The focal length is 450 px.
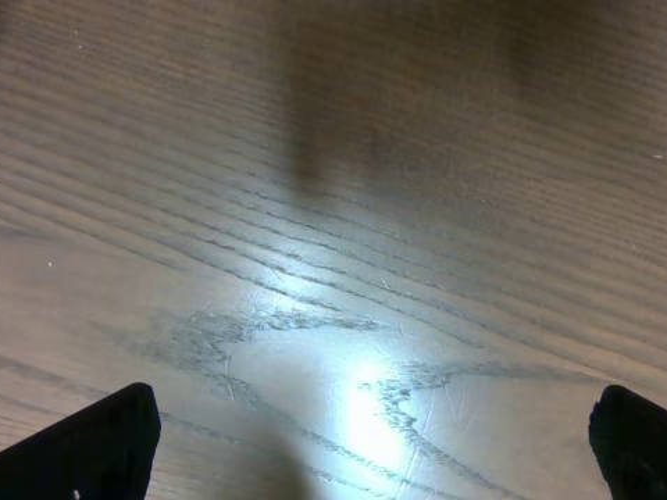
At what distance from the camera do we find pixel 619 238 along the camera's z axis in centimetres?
17.5

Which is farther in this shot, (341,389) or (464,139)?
(341,389)

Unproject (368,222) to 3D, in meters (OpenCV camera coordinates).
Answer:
(0.015, -0.011, 0.184)

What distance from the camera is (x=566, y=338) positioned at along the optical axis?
0.190 m

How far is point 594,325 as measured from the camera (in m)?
0.187

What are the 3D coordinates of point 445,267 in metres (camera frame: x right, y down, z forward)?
(0.047, 0.007, 0.186)

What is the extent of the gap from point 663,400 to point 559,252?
0.091 meters

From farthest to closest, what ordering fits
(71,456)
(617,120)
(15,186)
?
(15,186) → (617,120) → (71,456)

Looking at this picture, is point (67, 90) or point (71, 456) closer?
point (71, 456)

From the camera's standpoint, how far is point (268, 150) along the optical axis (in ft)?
0.593

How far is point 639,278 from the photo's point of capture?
179 mm

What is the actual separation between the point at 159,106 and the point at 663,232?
0.208 metres

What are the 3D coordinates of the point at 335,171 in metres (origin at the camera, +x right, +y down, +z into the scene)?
(0.001, -0.031, 0.180)

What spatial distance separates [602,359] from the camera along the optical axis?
0.191 m

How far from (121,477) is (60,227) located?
14.3 cm

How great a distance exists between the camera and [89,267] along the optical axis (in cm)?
20.2

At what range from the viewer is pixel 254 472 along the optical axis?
0.735ft

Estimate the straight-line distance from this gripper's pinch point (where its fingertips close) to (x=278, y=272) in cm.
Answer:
10.7

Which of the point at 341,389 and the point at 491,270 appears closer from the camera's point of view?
the point at 491,270

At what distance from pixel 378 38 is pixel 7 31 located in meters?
0.139

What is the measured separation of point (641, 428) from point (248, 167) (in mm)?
154

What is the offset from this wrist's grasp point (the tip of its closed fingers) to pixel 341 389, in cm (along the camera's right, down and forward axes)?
(-0.3, 3.0, 11.2)

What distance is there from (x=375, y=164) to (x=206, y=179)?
2.70 inches

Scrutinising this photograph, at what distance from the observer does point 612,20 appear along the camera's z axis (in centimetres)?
15.5

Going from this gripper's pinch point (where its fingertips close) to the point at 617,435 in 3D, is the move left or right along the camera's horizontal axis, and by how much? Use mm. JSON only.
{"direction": "right", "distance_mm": 48}

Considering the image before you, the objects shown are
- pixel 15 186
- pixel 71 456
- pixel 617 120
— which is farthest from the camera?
pixel 15 186

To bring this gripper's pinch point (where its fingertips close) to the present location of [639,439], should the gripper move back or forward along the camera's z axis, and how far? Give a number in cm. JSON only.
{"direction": "back", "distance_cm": 2.0}
